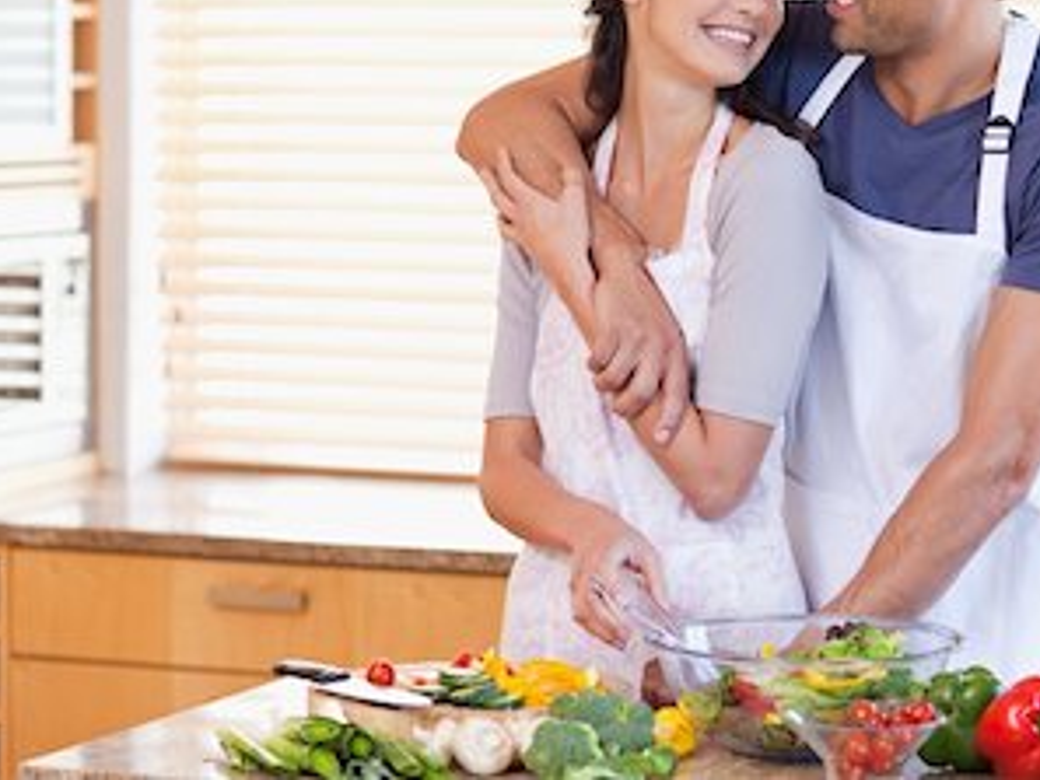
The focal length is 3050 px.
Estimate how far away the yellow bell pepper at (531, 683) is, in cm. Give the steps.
Endpoints: (481, 670), (599, 685)
Actual size ≈ 10.4 cm
Size in pixels = √((599 − 481)² + (685 − 670)²) = 119 px
Depth = focal length × actual size ÷ size in pixels = 3050 × 10.4 ÷ 119 = 266.6 cm
